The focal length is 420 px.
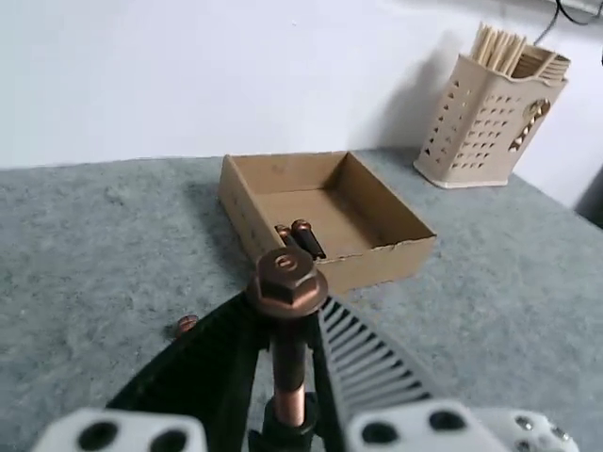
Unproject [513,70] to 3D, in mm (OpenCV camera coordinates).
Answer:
(293, -215, 590)

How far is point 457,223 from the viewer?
0.542 meters

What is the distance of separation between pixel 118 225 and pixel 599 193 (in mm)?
1327

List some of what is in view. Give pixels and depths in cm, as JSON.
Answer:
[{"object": "copper bolt", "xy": [287, 282], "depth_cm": 11.2}, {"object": "beige perforated holder", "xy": [490, 119], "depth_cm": 57.1}]

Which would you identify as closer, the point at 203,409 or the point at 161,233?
the point at 203,409

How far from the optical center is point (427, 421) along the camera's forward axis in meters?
0.074

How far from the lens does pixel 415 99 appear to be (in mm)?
652

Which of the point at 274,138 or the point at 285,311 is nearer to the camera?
the point at 285,311

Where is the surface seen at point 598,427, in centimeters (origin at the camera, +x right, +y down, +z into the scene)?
(23.2, 15.8, 32.9)

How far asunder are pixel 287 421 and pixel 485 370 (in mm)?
260

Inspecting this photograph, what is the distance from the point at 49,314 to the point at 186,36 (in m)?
0.294

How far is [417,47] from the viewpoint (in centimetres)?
59.1

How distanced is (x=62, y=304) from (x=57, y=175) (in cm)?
17.9

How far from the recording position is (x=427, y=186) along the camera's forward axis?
61.2 centimetres

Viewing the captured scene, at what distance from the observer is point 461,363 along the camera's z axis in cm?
35.3

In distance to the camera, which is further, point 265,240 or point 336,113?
point 336,113

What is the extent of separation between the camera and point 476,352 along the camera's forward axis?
14.47 inches

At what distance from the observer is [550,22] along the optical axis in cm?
68.3
